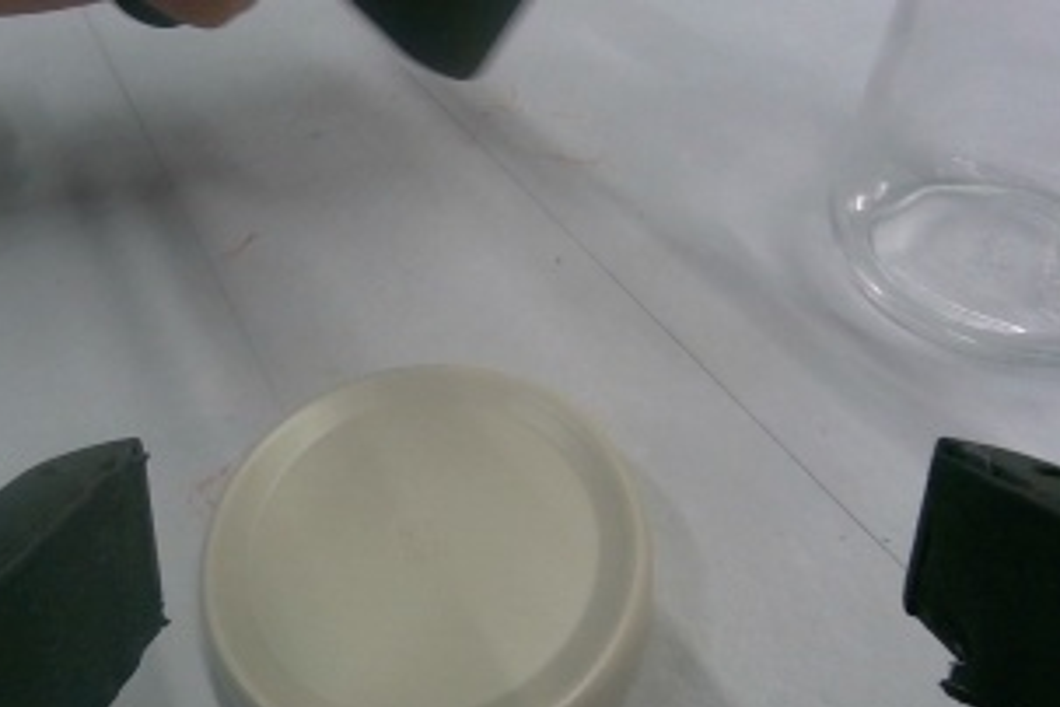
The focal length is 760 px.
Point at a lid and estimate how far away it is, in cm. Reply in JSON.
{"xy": [533, 631], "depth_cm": 12.6}
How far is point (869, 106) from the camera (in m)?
0.243
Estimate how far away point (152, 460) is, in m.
0.177
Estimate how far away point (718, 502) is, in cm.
15.9
